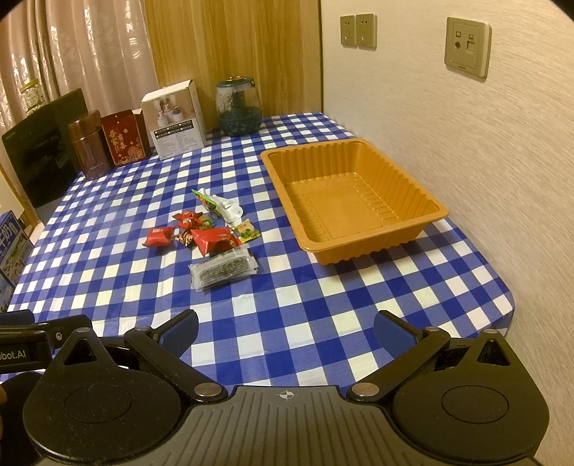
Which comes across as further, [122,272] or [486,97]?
[122,272]

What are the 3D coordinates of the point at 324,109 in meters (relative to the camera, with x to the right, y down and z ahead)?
(0.126, -0.457, 0.799)

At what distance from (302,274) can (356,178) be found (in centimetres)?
25.7

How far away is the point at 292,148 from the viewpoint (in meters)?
0.47

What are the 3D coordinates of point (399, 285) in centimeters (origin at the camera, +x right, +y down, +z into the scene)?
(14.2, 4.7, 31.5)

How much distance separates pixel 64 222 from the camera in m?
0.48

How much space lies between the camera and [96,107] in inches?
45.90

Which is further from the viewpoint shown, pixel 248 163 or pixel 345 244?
pixel 248 163

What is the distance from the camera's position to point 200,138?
644 mm

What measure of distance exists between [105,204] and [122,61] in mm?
1242

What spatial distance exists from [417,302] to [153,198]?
524 mm

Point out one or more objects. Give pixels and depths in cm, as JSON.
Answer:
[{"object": "orange tray", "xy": [435, 212], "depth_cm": 32.6}, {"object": "small green sachet", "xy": [246, 233], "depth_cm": 39.2}, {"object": "bigger red packet", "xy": [215, 242], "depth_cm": 35.8}, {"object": "green-and-white wrapper", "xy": [219, 207], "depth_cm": 42.5}, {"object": "small red packet", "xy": [159, 236], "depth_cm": 38.6}, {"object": "dark red candy", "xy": [187, 219], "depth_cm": 39.2}]

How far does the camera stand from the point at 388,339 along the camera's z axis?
11.0cm

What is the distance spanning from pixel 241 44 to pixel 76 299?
2.458ft

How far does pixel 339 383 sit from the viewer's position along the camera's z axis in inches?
9.28

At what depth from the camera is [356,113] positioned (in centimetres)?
61.8

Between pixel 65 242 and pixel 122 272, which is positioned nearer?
pixel 122 272

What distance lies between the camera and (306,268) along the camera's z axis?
1.137 feet
